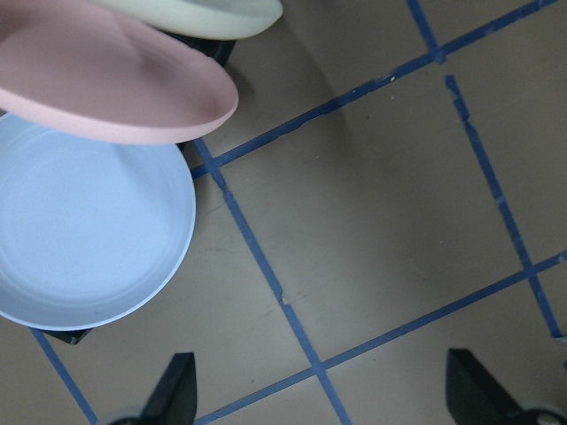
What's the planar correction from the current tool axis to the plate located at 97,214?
18.9 cm to the left; 3.3 cm up
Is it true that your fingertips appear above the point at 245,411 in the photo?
yes
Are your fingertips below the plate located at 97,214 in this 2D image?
yes
